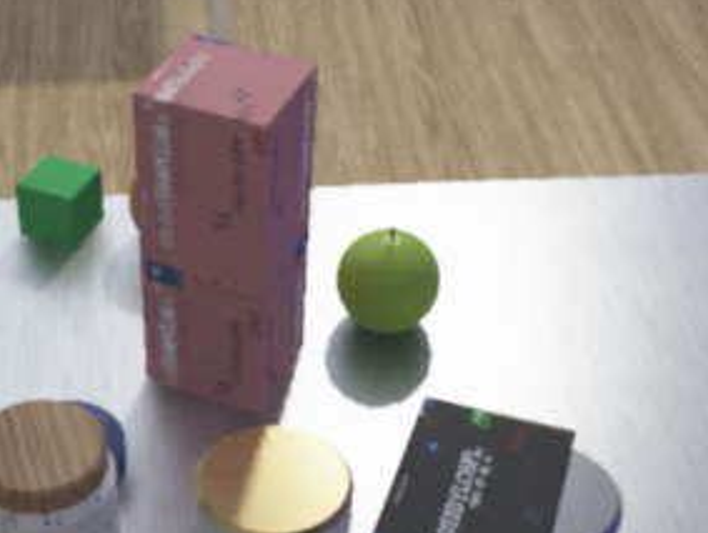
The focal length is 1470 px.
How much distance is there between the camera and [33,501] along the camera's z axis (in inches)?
24.25

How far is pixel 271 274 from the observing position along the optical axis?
0.794 m

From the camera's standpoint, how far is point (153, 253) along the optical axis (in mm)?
801

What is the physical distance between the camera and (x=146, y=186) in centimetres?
77.5

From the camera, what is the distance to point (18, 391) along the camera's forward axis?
33.39 inches

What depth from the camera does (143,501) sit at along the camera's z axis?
78.6 cm
